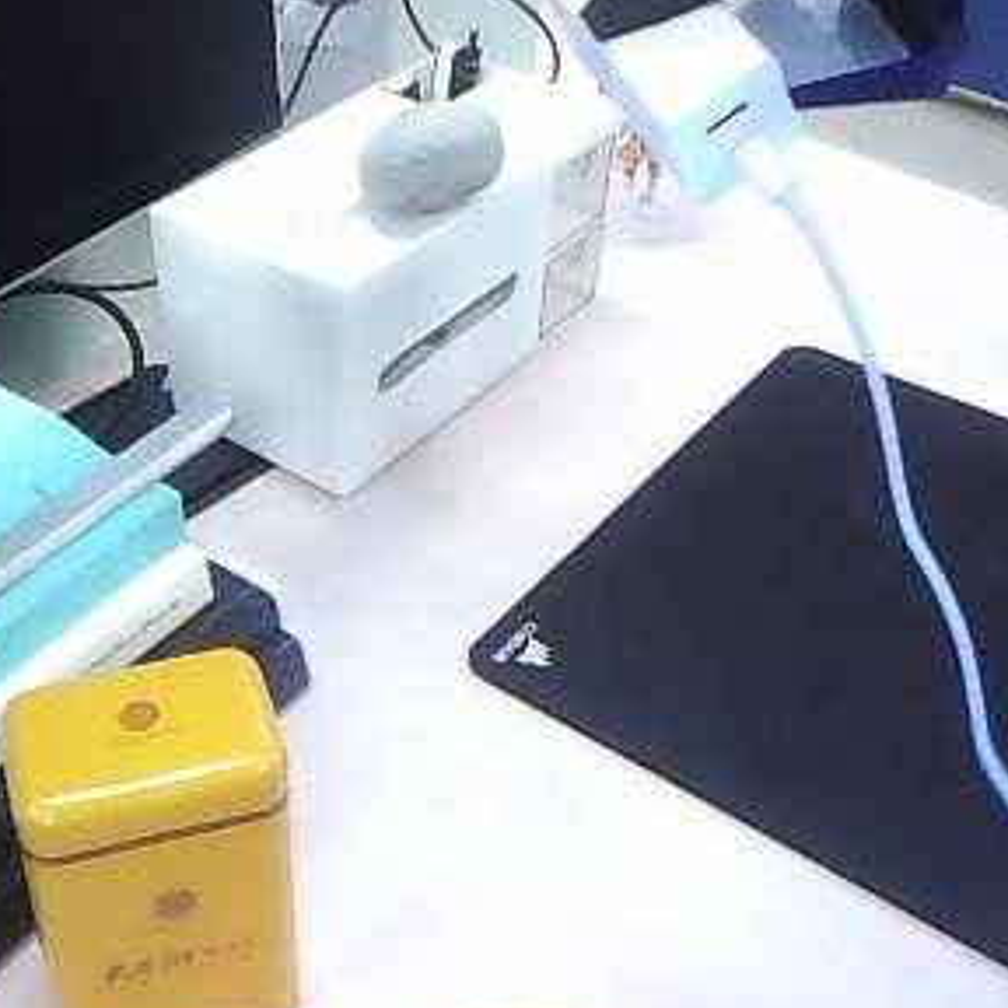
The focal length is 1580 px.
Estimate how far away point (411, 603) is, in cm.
72.9
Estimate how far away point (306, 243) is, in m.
0.743
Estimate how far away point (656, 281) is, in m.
0.942
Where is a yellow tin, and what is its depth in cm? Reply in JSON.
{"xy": [152, 768], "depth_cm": 47.9}
